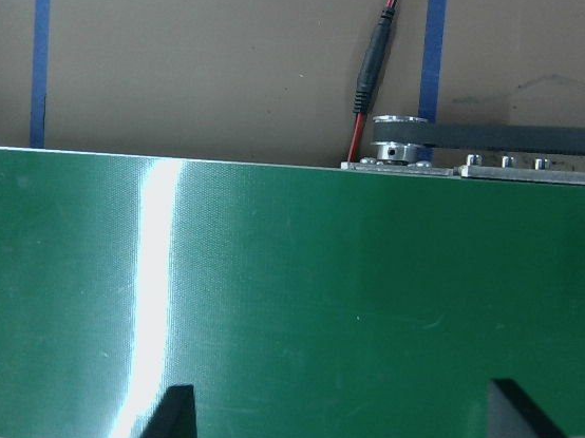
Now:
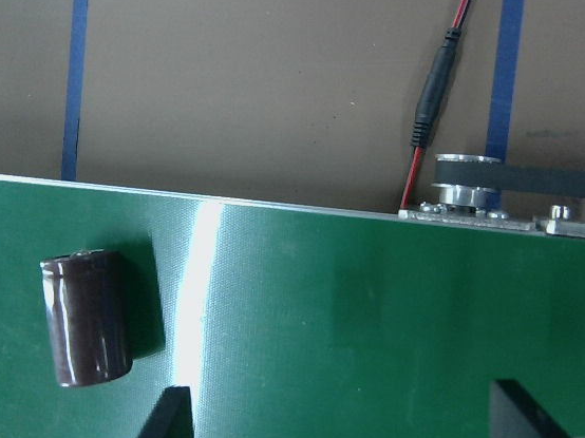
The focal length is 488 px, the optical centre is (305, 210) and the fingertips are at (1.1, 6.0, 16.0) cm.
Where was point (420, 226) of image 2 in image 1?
[358, 174]
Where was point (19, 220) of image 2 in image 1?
out of view
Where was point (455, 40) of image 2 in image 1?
[390, 18]
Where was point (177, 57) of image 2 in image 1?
[138, 35]
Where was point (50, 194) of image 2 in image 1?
[12, 159]
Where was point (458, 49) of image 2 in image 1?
[392, 26]
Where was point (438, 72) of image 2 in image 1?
[376, 46]
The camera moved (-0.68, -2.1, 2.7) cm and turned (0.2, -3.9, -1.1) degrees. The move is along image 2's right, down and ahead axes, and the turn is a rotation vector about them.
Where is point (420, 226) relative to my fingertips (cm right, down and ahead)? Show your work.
Same point in image 1: (358, 174)
Lens distortion: small
Corrected for the turn = (358, 174) rotated by (-0.2, 3.9, 1.1) degrees = (393, 177)
Parallax in y = 177 - 226 = -49 px
Pixels from centre = 177 - 210 = -33 px
Depth = (focal length * move down - pixels from centre * move ahead) / parallax = (488 * (-2.1) - (-33) * 2.7) / (-49) = (-1024.8 - (-89.1)) / (-49) = -935.7 / (-49) = 19.1 cm
Right of the camera = (x - centre x) * depth / focal length = (420 - 305) * 19.1 / 488 = 4.5 cm
Down from the camera = (y - centre y) * depth / focal length = (226 - 210) * 19.1 / 488 = 0.6 cm
Offset = (right, down, depth) - fingertips = (4.5, 0.6, 19.1) - (1.1, 6.0, 16.0) = (3.4, -5.4, 3.1) cm
Would closing now pinch that exact spot? no
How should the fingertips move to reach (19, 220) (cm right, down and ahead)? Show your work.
Same point in image 1: out of view, so can't triangulate
Depth ~ 23.5 cm
Right of the camera = (x - centre x) * depth / focal length = (19 - 305) * 23.5 / 488 = -13.8 cm
Down from the camera = (y - centre y) * depth / focal length = (220 - 210) * 23.5 / 488 = 0.5 cm
Offset = (right, down, depth) - fingertips = (-13.8, 0.5, 23.5) - (1.1, 6.0, 16.0) = (-14.9, -5.5, 7.5) cm
Would closing now pinch that exact spot? no
